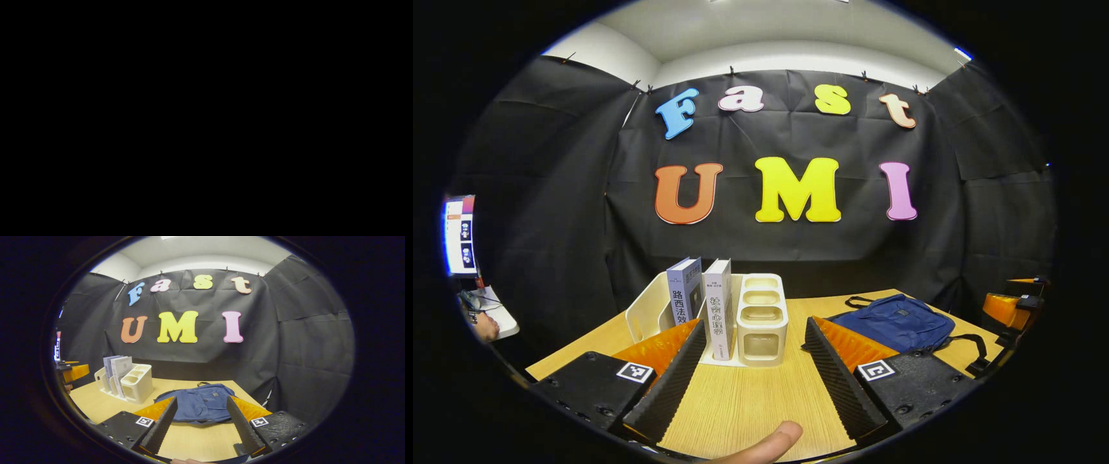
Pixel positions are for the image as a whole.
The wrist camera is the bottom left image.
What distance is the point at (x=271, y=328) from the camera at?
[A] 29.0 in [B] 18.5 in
[A]
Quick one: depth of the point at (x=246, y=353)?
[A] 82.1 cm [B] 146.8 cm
[A]
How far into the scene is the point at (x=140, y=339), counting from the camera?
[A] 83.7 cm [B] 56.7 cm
[A]
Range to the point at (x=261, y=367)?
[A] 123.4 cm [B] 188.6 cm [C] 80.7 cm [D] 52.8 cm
[C]
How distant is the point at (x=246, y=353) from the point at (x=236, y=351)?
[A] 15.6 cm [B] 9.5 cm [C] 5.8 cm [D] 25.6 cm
[B]
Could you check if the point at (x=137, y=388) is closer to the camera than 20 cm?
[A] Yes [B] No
[B]
